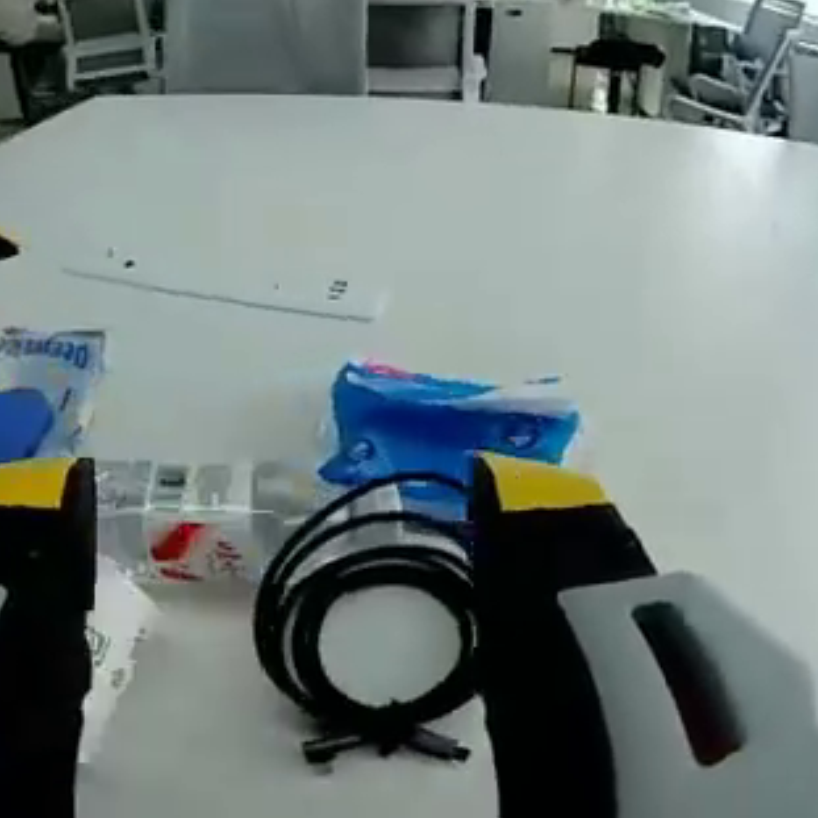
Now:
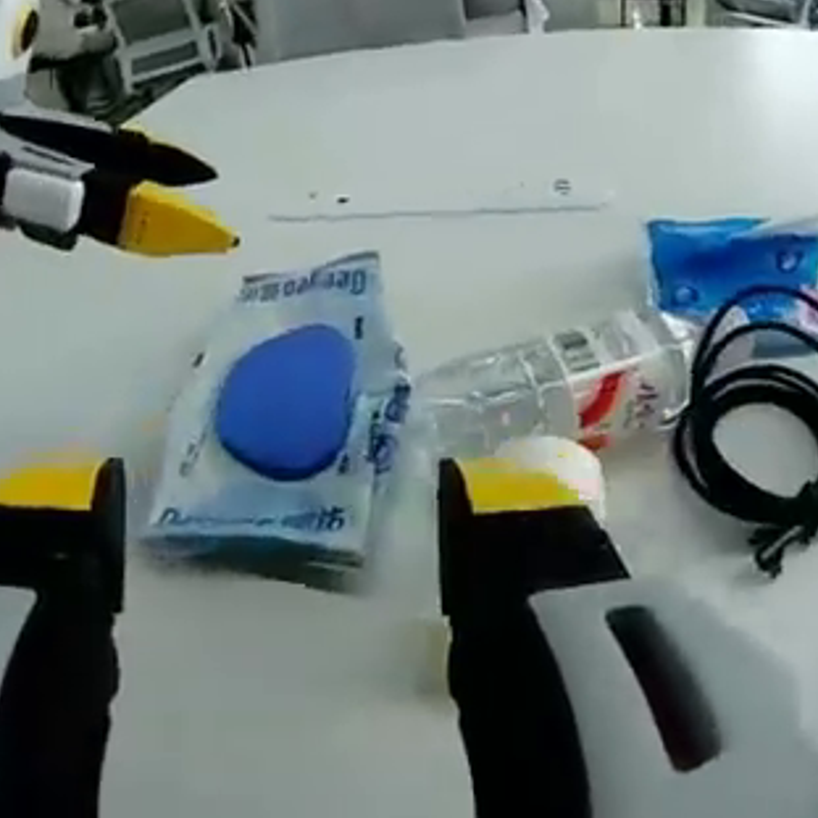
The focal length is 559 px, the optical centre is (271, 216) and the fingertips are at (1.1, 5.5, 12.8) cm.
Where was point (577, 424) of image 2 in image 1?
[150, 556]
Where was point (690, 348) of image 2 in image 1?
[296, 521]
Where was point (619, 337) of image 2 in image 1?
[215, 489]
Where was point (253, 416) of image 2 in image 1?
out of view
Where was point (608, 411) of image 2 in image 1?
[185, 555]
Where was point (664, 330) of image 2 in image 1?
[274, 493]
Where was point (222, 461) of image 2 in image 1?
out of view
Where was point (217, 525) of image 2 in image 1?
out of view
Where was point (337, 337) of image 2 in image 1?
[43, 405]
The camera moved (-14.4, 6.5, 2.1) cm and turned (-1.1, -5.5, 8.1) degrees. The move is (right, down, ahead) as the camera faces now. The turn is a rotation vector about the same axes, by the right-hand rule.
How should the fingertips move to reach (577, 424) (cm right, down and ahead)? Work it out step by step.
Match in image 1: (150, 556)
Lens distortion: too large to triangulate
Depth: about 20.2 cm
Right of the camera: about 13.1 cm
Down from the camera: about 9.0 cm
Offset = (right, down, depth) - fingertips = (13.1, 9.0, 20.2) - (1.1, 5.5, 12.8) = (12.0, 3.5, 7.4) cm
Is that point where the fingertips would close? no
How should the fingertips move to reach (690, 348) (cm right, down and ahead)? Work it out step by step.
Match in image 1: (296, 521)
Lens distortion: too large to triangulate
Depth: about 19.9 cm
Right of the camera: about 19.3 cm
Down from the camera: about 6.1 cm
Offset = (right, down, depth) - fingertips = (19.3, 6.1, 19.9) - (1.1, 5.5, 12.8) = (18.2, 0.6, 7.1) cm
Is that point where the fingertips would close? no
